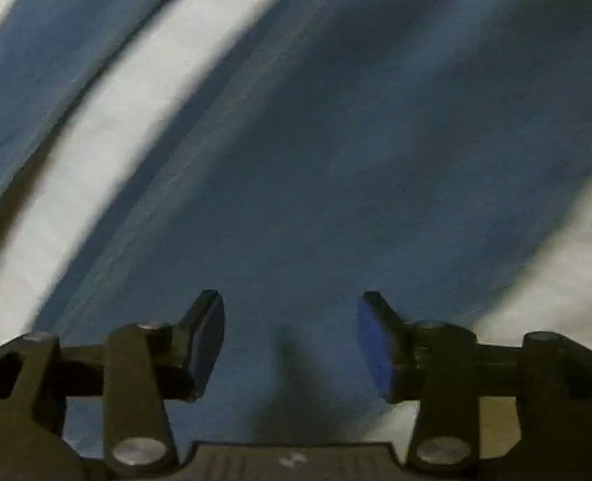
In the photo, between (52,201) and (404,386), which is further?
(52,201)

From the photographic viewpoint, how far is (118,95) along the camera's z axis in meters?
0.277

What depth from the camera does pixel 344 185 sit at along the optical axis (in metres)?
0.222

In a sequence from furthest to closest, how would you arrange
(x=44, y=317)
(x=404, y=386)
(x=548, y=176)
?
(x=44, y=317)
(x=548, y=176)
(x=404, y=386)

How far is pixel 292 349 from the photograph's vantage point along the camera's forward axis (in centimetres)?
22.1

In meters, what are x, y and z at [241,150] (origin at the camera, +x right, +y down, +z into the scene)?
(-0.025, -0.042, 0.237)

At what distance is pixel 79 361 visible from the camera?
95 mm

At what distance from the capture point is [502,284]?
7.70 inches

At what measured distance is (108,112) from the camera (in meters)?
0.278

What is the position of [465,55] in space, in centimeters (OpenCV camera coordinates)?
(7.4, -7.9, 20.6)

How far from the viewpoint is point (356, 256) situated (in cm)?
21.7

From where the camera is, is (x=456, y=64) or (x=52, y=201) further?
(x=52, y=201)

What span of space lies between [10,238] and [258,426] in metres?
0.196

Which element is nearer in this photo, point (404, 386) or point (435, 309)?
point (404, 386)

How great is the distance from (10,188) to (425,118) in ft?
0.844

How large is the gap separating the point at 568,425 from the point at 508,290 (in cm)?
13.8

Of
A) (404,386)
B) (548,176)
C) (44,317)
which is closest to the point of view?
(404,386)

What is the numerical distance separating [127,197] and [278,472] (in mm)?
224

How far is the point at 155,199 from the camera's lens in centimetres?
25.4

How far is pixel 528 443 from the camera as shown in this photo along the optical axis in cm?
6.3

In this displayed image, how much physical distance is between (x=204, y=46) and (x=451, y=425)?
0.239 meters

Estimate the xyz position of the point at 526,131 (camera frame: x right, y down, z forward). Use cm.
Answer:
(9.6, -4.4, 19.8)

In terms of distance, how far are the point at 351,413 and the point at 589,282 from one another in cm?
11.1
